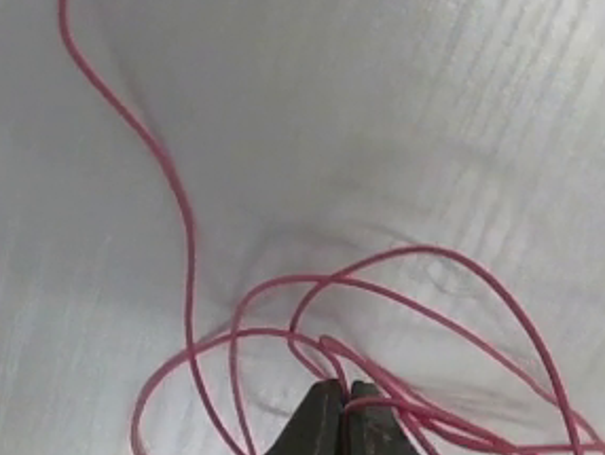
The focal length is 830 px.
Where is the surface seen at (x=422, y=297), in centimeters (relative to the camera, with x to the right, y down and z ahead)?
(2.2, 1.3, 15.4)

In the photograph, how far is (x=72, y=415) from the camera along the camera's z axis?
0.16 meters

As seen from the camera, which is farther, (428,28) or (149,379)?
(149,379)

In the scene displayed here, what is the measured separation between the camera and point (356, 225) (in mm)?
146

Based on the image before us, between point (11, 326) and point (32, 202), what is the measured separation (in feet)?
0.09

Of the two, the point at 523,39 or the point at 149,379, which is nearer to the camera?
the point at 523,39

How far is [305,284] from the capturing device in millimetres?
151

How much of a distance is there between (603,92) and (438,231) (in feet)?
0.12

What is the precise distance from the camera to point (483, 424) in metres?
0.17

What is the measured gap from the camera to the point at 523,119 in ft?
0.46

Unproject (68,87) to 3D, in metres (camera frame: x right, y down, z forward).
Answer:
(-0.038, -0.022, 0.134)

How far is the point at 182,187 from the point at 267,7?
0.03 m

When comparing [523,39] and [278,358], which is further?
[278,358]

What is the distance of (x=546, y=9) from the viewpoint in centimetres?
13.1

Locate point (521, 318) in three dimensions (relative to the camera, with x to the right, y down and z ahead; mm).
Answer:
(42, 18, 156)

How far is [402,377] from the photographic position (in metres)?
0.16

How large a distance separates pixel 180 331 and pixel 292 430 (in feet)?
0.16

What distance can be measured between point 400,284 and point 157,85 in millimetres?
56

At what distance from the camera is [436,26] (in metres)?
0.13

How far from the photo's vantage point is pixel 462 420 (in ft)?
0.55

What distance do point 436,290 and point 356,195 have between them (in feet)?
0.08
